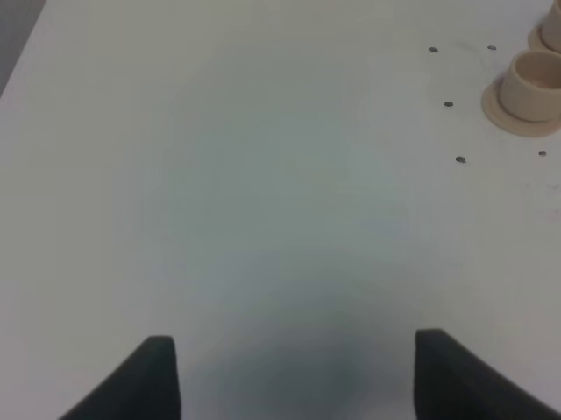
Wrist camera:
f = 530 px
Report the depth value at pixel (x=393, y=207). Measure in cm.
35.2 cm.
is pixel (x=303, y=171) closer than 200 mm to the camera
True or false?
False.
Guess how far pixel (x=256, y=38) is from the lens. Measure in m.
0.468 m.
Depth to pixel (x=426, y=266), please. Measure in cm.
32.4 cm.
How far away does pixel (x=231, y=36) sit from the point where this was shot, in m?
0.469 m.
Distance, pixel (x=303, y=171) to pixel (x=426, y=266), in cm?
10.5 cm.
